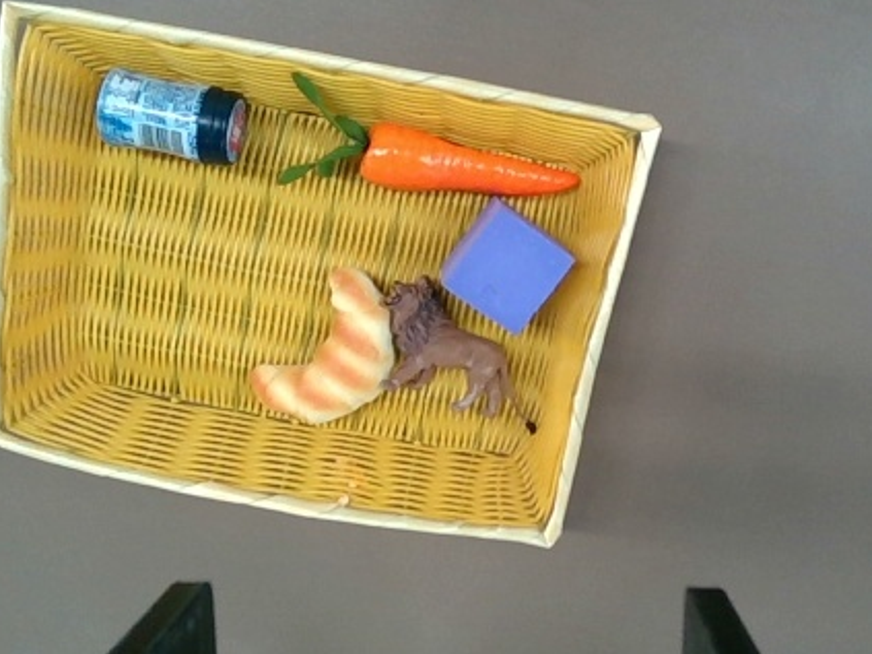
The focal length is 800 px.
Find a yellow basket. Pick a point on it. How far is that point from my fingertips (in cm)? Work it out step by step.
Where the fingertips would meet: pixel (457, 605), depth ~ 16.4 cm
Yellow basket: pixel (155, 275), depth ~ 55.4 cm
Ahead = object depth - fingertip depth = 55.4 - 16.4 = 39.0 cm
Right of the fingertips ~ -23.7 cm
Down from the fingertips ~ -8.7 cm
Total distance = sqrt(ahead**2 + right**2 + down**2) = sqrt(39.0**2 + (-23.7)**2 + (-8.7)**2) = 46.5 cm
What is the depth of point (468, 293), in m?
0.503
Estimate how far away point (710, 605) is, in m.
0.137
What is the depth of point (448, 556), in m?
0.611
